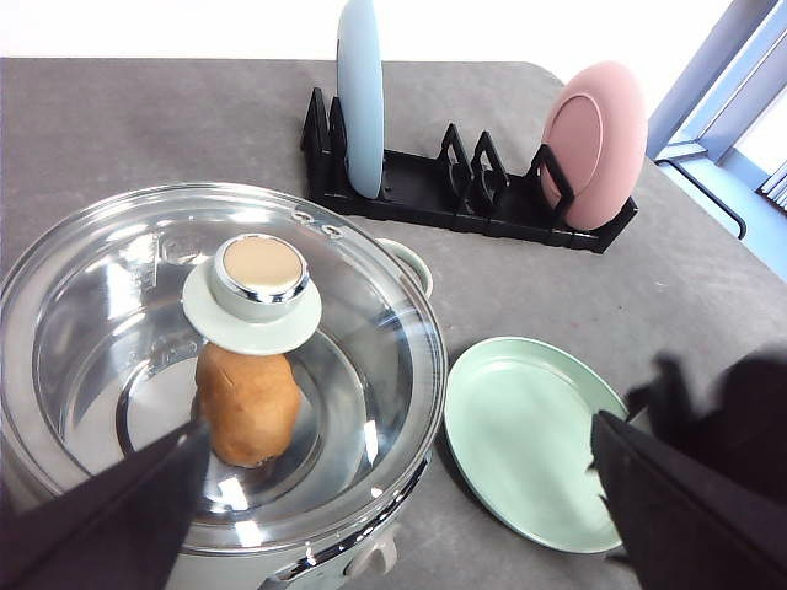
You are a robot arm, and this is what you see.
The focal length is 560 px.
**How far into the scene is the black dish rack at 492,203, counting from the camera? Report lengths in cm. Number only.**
68.3

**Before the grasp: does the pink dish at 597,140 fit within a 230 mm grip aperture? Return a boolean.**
true

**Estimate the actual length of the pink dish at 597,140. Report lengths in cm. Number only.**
17.3

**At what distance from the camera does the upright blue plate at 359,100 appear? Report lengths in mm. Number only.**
513

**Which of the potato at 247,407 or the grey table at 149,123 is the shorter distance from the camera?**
potato

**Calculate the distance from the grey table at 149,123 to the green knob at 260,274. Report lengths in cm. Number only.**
44.9

